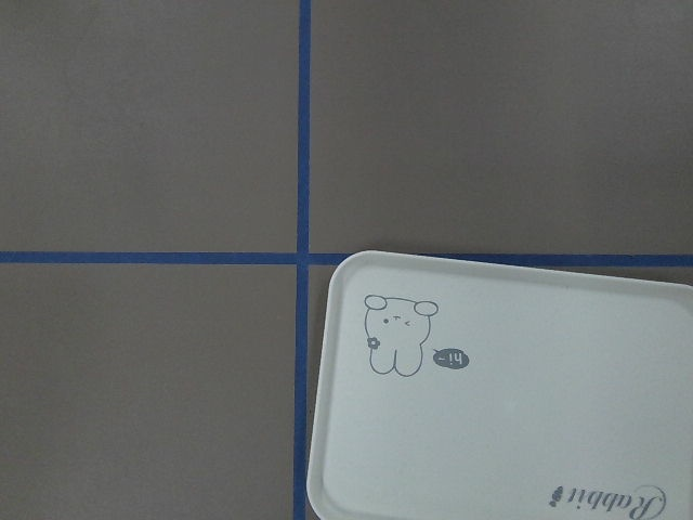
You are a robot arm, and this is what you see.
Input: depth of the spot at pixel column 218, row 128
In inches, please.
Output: 17.3 in.
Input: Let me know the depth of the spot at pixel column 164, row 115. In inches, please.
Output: 17.5 in.
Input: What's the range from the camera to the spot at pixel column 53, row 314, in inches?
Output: 17.1 in.
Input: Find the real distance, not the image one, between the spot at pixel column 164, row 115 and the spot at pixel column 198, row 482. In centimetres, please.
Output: 31.4 cm.
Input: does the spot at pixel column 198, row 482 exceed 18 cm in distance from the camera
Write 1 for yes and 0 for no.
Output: 1
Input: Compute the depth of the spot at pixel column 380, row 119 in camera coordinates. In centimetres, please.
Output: 43.0 cm.
